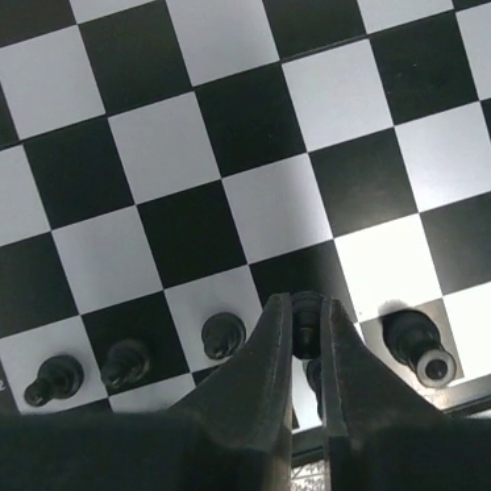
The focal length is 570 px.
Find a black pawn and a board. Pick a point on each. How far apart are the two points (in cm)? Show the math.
Black pawn: at (59, 379), depth: about 19.5 cm
Board: at (225, 109), depth: about 19.7 cm
Offset across the image: about 11.0 cm
Depth offset = 19.7 - 19.5 = 0.2 cm
Straight-line distance = sqrt(offset across the image^2 + depth offset^2) = sqrt(11.0^2 + 0.2^2) = 11.0 cm
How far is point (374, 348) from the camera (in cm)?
20.5
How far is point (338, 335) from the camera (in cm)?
11.1
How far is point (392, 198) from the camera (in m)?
0.201
